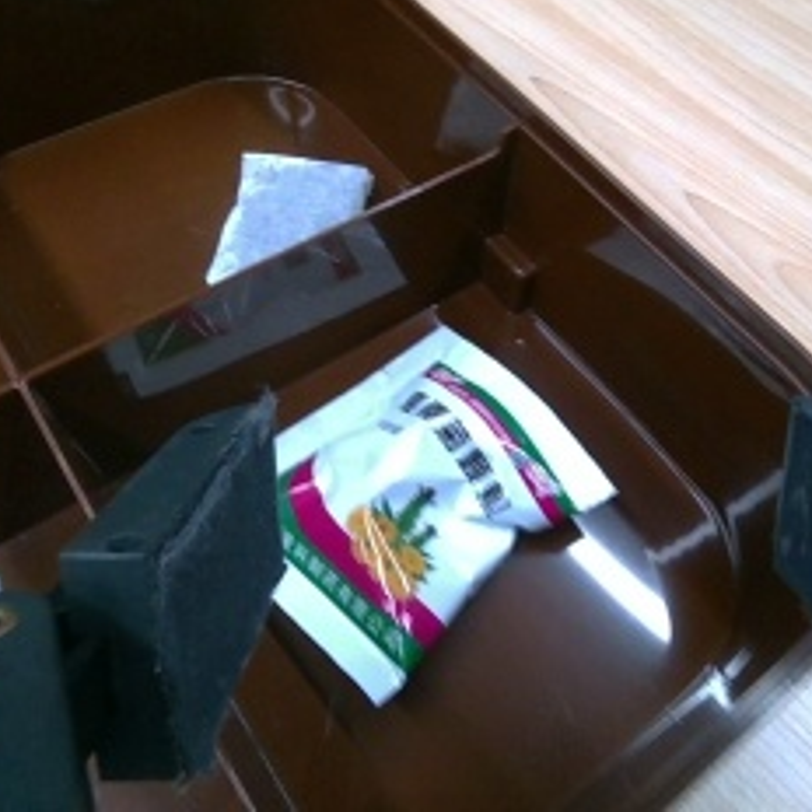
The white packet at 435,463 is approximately 8 cm in width.
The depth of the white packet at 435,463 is 18 cm.
